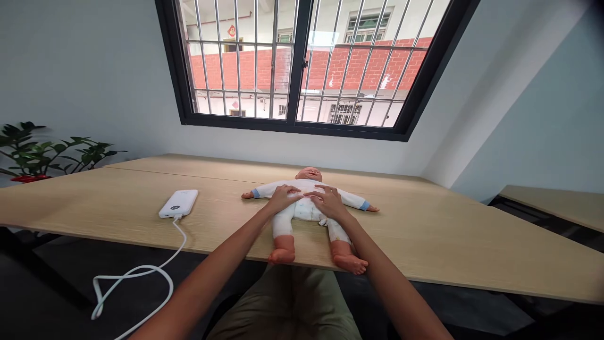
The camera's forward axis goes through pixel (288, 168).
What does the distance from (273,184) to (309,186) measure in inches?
5.21

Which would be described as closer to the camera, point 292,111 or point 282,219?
point 282,219

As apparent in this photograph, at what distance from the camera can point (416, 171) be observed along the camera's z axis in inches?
38.29

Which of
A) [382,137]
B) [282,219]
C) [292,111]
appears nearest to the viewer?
[282,219]

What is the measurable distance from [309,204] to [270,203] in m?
0.113

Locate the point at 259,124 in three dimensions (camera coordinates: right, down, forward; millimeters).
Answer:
(-173, -347, 877)

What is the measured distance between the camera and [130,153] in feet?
4.304

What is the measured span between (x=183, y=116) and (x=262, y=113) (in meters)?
3.452

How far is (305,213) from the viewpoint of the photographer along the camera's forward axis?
0.414 meters

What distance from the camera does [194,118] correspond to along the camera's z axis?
93.9 cm

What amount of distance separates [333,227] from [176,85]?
1.230 m

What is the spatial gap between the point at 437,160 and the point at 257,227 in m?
1.139

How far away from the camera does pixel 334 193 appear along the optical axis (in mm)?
439

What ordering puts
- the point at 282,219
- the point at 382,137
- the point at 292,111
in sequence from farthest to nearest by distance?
1. the point at 382,137
2. the point at 292,111
3. the point at 282,219

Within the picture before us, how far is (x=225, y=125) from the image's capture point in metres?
0.928

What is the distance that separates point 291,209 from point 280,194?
6.1 centimetres

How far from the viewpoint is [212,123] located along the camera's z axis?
940 mm

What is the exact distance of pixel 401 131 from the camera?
91.3 centimetres

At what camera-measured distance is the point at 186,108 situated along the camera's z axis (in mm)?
927

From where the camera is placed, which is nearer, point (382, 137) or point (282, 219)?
point (282, 219)

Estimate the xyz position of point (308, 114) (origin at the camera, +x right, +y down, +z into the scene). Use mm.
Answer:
(577, -2140, 4369)

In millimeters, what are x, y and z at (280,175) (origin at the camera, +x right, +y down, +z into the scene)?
(-48, 44, 805)
